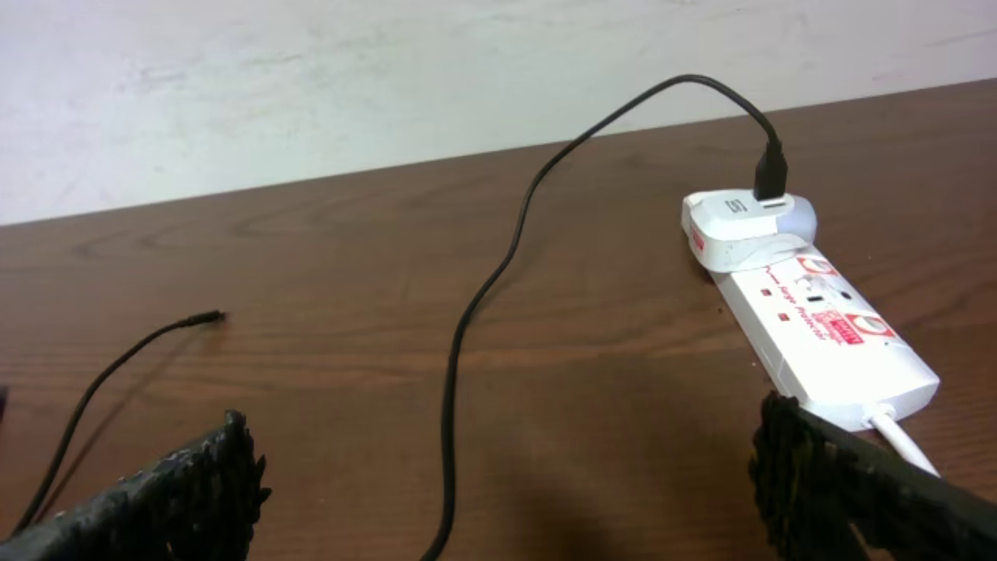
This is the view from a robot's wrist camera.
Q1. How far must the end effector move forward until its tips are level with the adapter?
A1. About 8.6 in

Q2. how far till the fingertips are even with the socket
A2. About 6.4 in

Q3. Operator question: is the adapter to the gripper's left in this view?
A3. No

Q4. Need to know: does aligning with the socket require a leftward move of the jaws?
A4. No

